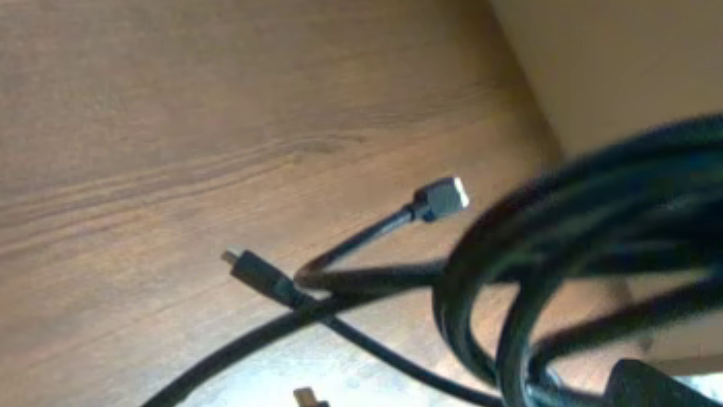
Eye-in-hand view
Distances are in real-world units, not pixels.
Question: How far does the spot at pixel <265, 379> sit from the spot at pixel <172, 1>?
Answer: approximately 32.6 centimetres

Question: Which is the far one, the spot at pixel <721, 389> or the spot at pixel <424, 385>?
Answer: the spot at pixel <721, 389>

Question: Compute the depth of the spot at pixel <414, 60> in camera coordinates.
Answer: approximately 77.9 centimetres

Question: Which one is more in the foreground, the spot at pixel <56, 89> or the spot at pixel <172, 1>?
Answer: the spot at pixel <56, 89>

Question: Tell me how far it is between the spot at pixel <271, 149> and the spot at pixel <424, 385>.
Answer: approximately 25.3 centimetres

